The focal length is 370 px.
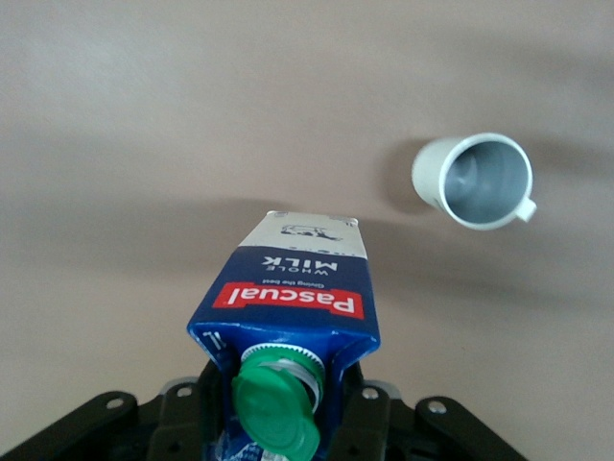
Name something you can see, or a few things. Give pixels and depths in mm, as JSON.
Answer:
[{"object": "green round cap", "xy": [275, 401], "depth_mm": 122}]

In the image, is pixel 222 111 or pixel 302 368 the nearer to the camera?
pixel 302 368

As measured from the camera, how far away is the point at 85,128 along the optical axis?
393 millimetres

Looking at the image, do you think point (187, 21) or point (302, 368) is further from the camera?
point (187, 21)

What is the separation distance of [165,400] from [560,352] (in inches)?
20.70

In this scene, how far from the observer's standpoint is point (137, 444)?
10.5cm

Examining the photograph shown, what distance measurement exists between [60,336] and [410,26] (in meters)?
0.535

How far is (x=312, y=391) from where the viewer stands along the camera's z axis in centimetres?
12.6

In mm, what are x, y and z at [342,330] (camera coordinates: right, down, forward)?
(11, 33, 127)

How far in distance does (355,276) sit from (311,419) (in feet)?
0.220

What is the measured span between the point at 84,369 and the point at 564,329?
0.608 m

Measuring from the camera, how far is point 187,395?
114mm

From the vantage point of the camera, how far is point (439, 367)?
1.558 feet

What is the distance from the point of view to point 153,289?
0.440 meters

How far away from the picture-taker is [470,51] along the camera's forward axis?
384 mm

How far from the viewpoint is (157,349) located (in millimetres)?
459

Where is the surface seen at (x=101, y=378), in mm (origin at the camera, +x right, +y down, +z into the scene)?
(-265, 183, 468)

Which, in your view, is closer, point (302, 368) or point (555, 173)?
point (302, 368)
